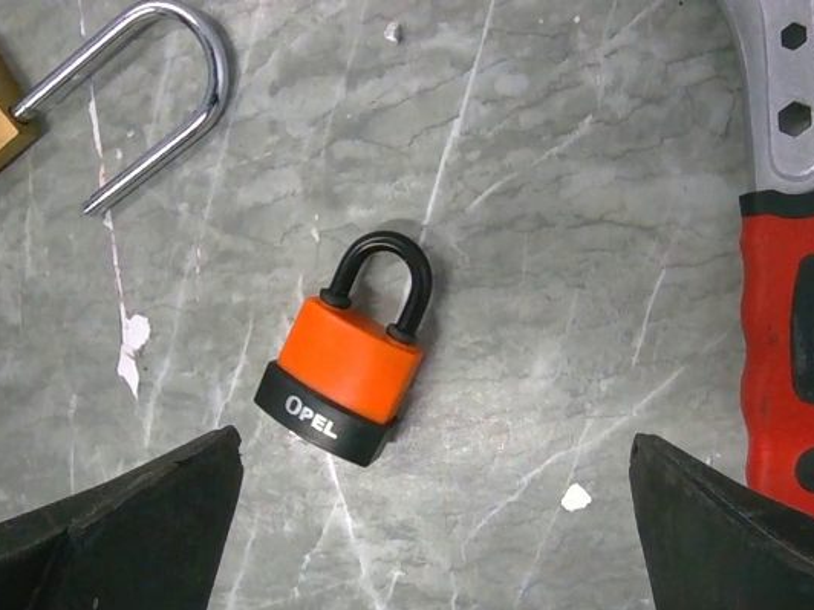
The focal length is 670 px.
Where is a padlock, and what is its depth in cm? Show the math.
Position in the image: (338, 375)
Edges: (308, 439), (413, 242)
Apparent size = sqrt((413 - 308)**2 + (439 - 242)**2) = 223 px
Physical size ~ 7.2 cm
Distance from the camera = focal length * physical size / apparent size = 670 * 7.2 / 223 = 21.6 cm
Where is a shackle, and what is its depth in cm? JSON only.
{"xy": [218, 90], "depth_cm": 21.9}
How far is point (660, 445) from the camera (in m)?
0.133
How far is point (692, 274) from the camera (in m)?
0.199
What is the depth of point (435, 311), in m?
0.221
